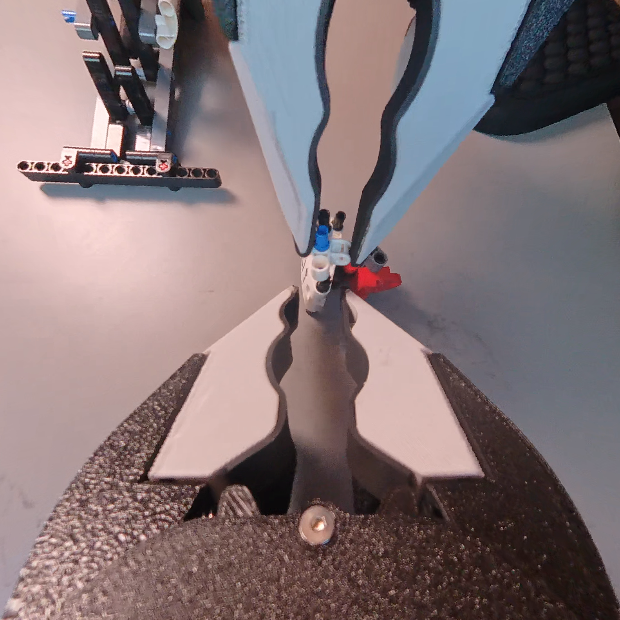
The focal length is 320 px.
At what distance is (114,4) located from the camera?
0.680 ft

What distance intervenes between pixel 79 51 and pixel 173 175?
134mm

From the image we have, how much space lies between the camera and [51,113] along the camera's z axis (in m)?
0.209

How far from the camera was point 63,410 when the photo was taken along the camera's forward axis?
14.6 centimetres

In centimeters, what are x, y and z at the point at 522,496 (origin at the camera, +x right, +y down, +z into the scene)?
(4.1, 3.6, 5.6)

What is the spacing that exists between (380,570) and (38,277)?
20.0cm

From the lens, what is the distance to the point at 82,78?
22.1cm

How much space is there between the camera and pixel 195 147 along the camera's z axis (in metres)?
0.205

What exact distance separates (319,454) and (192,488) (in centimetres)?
9.1

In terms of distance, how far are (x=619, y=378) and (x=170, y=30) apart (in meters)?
0.302

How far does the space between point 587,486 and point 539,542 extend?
0.447 ft

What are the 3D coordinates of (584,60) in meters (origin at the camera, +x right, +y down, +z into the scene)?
(0.192, -0.171, 0.217)

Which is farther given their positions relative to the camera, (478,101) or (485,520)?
(478,101)

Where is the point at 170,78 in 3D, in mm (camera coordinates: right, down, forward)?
(-82, -137, 203)

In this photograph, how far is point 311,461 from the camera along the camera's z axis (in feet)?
0.460

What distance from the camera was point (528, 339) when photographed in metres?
0.164

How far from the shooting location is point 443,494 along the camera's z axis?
0.057 m

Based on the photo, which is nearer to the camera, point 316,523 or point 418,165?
point 316,523

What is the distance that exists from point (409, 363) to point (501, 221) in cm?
15.2

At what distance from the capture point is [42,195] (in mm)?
188
